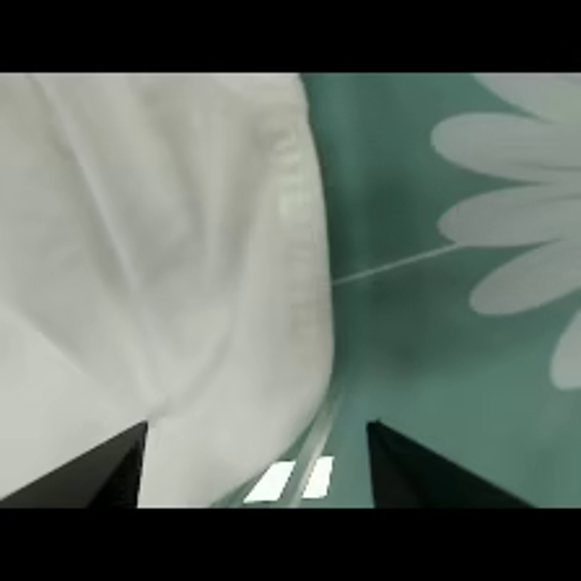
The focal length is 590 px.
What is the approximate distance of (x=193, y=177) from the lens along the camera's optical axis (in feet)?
0.627

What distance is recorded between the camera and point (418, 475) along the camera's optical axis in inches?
6.06

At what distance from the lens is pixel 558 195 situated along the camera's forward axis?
145 mm

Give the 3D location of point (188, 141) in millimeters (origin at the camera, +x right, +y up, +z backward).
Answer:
(-20, 57, -187)

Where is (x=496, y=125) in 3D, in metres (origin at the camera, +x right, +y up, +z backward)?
(0.060, 0.048, -0.145)

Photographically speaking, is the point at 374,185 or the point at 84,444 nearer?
the point at 374,185

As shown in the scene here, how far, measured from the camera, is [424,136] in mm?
154

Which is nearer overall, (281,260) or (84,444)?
(281,260)

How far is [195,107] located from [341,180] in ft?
0.164

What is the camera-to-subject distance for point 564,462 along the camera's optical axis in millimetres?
174

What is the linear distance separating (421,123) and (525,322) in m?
0.061

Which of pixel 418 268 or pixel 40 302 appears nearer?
pixel 418 268

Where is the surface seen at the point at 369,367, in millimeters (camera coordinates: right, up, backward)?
(38, -14, -194)

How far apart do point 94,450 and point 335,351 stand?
82 millimetres

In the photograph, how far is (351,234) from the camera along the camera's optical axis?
6.94 inches

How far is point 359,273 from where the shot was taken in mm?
181

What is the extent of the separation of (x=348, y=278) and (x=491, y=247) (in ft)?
0.140

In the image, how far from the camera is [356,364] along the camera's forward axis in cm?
19.5

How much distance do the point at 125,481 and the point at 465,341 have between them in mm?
106

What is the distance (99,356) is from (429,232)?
142 millimetres

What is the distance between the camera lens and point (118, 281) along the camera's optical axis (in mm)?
229
